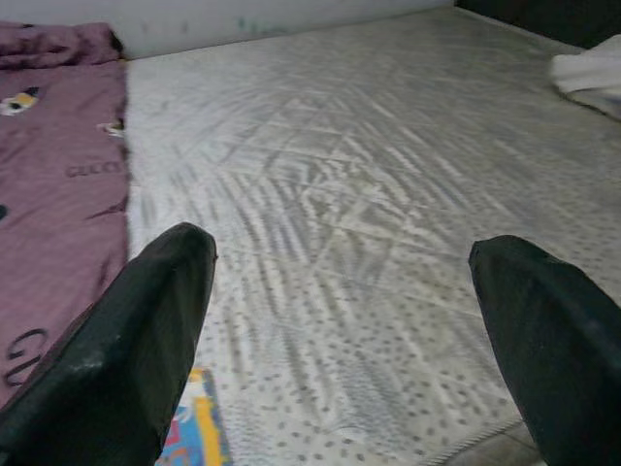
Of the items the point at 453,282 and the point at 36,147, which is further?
the point at 36,147

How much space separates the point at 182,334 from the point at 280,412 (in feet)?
1.266

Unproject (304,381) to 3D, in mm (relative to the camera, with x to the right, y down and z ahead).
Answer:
(-9, 172, 447)

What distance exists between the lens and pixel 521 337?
0.081 meters

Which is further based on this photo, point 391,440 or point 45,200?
point 45,200

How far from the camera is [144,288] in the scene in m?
0.067

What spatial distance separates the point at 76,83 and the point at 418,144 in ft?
2.891

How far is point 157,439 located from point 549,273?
7.9cm

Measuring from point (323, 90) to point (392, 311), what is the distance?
2.250 feet

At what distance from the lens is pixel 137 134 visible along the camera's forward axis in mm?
880

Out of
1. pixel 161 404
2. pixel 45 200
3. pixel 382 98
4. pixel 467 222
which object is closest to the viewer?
pixel 161 404

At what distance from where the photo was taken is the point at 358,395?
0.432 m

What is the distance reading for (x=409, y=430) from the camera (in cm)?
40.4

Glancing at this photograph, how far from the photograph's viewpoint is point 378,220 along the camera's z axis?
2.097 feet

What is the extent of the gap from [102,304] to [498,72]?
1.226m

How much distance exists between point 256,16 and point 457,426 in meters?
1.345

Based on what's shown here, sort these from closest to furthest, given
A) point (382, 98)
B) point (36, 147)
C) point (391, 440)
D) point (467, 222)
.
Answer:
1. point (391, 440)
2. point (467, 222)
3. point (36, 147)
4. point (382, 98)

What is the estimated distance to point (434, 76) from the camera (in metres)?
1.065

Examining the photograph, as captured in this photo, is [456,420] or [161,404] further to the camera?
[456,420]

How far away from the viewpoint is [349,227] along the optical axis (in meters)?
0.631

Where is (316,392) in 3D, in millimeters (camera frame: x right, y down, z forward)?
(6, 181, 437)

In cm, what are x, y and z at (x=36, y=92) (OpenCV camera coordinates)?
(-69.5, -34.6, 98.9)

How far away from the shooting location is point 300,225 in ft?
2.098
